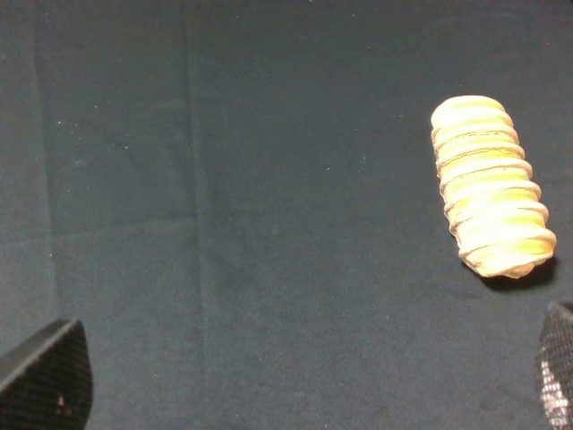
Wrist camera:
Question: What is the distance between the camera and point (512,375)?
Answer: 34.4 cm

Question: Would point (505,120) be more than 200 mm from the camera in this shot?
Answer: Yep

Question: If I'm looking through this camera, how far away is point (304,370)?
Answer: 34.5 cm

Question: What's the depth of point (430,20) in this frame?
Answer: 50.6 cm

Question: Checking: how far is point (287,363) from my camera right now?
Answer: 34.8 cm

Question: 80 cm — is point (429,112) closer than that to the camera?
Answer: Yep

